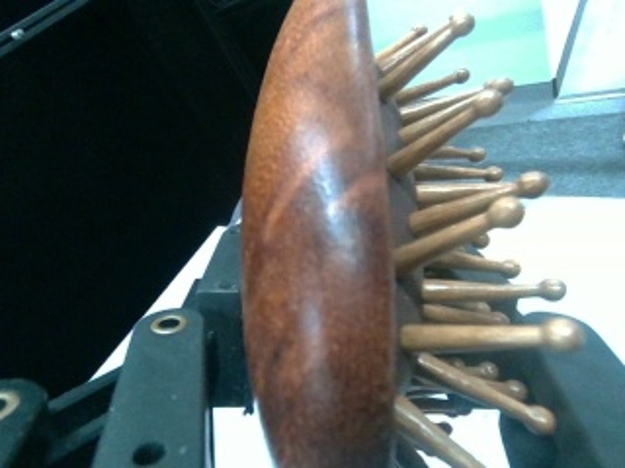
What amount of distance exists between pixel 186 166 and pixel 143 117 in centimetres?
20.7

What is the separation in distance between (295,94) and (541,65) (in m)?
1.710

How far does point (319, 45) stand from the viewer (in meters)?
0.064

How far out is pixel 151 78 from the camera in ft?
4.097

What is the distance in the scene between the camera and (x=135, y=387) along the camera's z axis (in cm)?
6.0

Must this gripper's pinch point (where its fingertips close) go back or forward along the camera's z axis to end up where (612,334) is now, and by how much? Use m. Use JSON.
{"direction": "forward", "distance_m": 0.201}

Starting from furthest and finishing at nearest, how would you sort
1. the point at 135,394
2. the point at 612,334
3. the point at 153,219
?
1. the point at 153,219
2. the point at 612,334
3. the point at 135,394

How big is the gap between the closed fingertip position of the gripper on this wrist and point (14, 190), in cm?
119.1

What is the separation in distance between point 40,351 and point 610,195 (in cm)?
159.8

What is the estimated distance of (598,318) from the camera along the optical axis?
12.79 inches

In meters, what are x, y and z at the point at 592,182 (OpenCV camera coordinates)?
(0.774, -0.144, 1.194)

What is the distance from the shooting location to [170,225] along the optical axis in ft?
4.538

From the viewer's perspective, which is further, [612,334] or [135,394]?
[612,334]

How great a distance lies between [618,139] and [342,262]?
1.517 meters

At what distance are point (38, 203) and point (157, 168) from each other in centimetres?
35.3

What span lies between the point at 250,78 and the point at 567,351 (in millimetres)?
1438

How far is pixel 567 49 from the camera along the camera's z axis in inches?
57.62

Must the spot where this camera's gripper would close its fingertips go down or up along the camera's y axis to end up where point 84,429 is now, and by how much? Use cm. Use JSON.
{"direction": "down", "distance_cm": 2.4}

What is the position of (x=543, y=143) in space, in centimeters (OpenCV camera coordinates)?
(74.1, -29.2, 138.2)

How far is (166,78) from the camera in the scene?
4.230ft

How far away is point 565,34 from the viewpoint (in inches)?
56.53

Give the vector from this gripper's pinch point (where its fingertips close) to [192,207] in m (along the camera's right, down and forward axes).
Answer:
(-0.415, -0.096, 1.319)

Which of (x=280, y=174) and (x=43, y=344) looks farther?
(x=43, y=344)

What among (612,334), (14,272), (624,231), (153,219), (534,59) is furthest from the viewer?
(534,59)

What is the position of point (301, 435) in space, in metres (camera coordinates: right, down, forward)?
(-0.001, 0.027, 0.057)

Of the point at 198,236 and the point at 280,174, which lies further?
the point at 198,236

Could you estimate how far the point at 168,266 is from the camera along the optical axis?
140.4 centimetres
